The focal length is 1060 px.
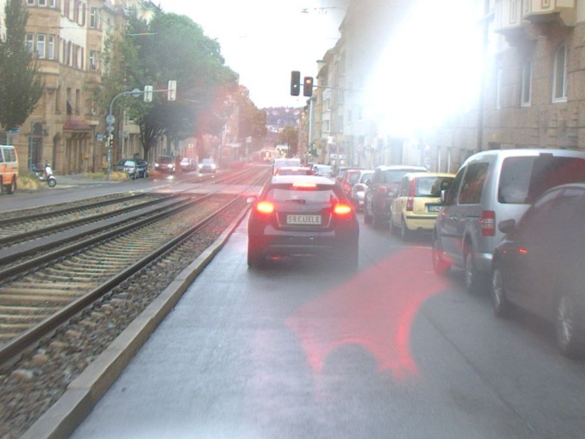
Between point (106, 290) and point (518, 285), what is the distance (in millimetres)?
4919

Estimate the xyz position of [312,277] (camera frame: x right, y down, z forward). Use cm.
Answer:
(29, 79, 1537)

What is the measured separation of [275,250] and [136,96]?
61.5 metres

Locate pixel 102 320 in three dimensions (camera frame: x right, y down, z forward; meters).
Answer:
(-1.95, 0.99, 10.93)

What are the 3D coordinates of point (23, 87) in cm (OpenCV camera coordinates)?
(-1201, -559, 4715)

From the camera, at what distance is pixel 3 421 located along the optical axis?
257 inches

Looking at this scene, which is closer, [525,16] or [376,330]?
[376,330]

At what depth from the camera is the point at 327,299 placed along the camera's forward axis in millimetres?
12866

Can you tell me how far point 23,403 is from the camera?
7125 mm

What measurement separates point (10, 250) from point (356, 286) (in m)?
6.18

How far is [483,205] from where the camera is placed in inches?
531

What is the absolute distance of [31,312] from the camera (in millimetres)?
11700

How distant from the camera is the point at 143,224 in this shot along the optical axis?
26.6m

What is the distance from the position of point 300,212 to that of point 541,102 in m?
15.1

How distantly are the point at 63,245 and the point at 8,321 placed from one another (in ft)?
29.2

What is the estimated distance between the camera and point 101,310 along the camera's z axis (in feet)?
38.7

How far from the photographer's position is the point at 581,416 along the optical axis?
6995 millimetres

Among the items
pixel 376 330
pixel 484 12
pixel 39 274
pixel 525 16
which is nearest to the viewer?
pixel 376 330

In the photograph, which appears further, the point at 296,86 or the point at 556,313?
the point at 296,86

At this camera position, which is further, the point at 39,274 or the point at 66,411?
the point at 39,274

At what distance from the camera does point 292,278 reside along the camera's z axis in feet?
51.8

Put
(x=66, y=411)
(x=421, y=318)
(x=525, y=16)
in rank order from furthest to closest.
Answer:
1. (x=525, y=16)
2. (x=421, y=318)
3. (x=66, y=411)

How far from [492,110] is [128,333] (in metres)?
27.9
